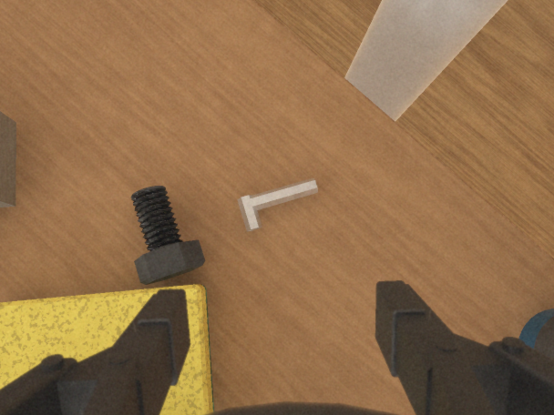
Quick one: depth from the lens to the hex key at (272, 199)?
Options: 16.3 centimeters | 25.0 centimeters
25.0 centimeters
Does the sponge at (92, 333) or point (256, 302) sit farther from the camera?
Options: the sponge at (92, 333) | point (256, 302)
point (256, 302)
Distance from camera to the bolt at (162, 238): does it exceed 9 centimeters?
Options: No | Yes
Yes
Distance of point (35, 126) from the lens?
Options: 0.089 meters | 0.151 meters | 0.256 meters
0.256 meters
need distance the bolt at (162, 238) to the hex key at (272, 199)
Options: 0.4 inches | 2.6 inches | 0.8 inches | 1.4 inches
2.6 inches
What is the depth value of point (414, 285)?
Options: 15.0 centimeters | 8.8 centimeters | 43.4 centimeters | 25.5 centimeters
25.5 centimeters
